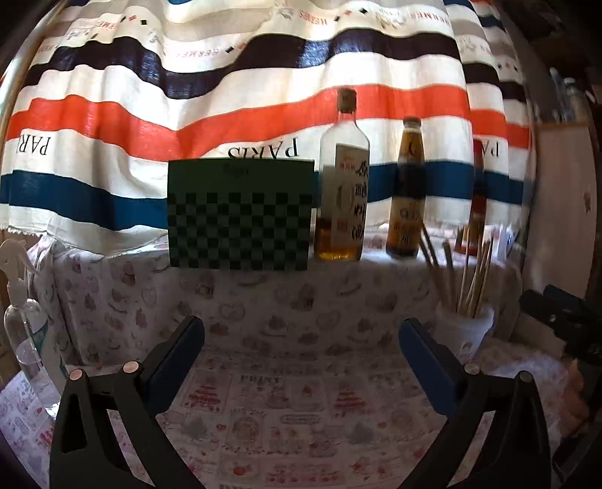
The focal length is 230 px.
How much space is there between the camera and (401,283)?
32.3 centimetres

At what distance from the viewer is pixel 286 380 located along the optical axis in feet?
0.89

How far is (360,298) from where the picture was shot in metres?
0.32

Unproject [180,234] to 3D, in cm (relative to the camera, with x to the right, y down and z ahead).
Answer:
(-14.2, -2.0, 24.9)

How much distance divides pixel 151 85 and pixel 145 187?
182mm

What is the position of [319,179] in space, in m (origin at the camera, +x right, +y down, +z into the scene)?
(0.027, -0.101, 0.312)

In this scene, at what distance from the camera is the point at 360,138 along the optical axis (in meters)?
0.29

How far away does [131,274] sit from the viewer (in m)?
0.27

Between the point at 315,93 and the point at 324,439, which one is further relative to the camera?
the point at 315,93

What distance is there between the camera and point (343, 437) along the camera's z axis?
0.18m

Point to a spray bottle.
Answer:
[23, 312]

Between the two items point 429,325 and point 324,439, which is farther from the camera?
point 429,325

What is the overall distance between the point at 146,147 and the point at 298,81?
0.27 meters

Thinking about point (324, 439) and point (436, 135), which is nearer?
point (324, 439)

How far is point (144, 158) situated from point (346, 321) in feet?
1.29

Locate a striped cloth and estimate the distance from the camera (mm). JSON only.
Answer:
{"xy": [226, 113], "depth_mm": 286}

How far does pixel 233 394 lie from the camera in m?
0.24

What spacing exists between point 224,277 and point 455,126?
1.391 feet

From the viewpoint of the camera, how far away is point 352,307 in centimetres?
32.0

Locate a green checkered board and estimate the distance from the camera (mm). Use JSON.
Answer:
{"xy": [241, 214], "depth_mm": 251}
